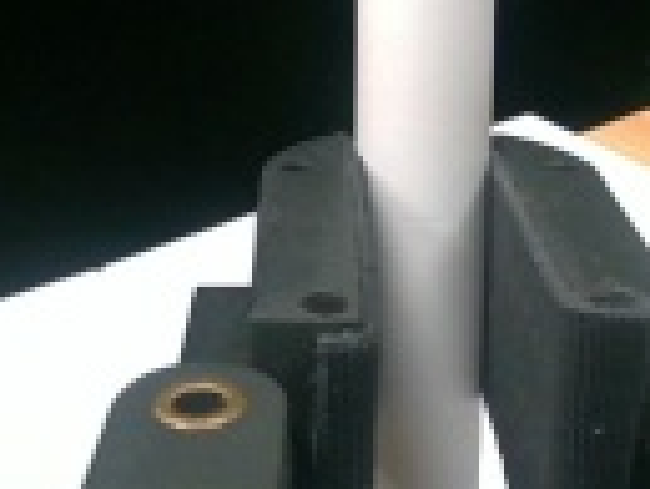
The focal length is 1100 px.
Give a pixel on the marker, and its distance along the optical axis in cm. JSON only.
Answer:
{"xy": [425, 37], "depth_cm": 9.4}

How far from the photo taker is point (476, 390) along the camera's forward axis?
104 mm

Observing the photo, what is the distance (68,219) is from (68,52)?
131 millimetres

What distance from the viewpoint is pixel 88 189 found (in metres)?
0.855

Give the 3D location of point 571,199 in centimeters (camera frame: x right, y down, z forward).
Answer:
(2.1, -0.4, 9.4)

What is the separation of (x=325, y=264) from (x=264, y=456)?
0.022m

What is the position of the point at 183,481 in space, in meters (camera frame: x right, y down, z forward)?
(-0.008, 0.013, 0.062)

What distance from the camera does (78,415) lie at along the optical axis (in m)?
0.402

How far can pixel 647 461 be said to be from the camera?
78 millimetres

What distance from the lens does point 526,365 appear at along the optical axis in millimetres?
85

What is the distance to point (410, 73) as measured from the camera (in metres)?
0.095

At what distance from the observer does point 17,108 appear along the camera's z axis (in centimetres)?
80.2

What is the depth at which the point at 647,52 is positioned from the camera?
129.5cm
